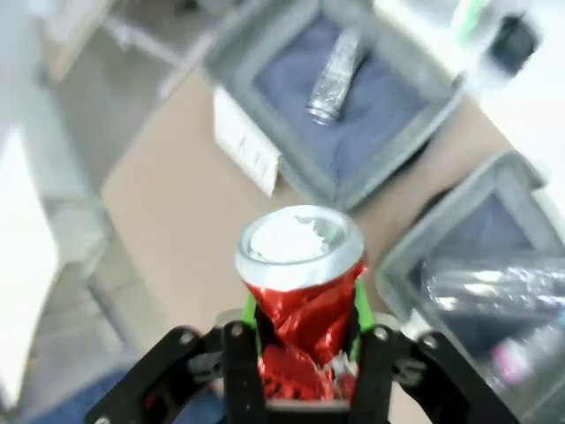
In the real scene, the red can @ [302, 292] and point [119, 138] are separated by 202.5 cm, point to point.
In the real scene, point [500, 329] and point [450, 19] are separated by 50.9 cm, point to point.
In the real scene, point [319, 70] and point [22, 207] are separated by 95.5 cm, point to point.
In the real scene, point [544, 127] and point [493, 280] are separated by 33.3 cm, point to point.
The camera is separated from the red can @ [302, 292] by 10.8 cm.
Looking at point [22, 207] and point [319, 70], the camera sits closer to point [319, 70].
